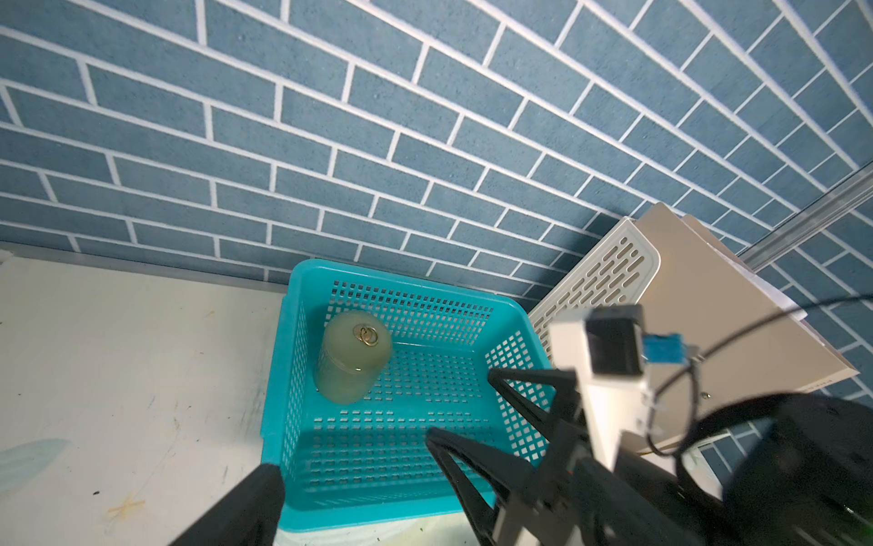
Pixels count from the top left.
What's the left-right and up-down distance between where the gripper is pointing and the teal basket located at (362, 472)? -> left by 0.074 m; down by 0.244 m
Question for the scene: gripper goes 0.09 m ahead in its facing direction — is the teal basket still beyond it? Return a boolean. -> true
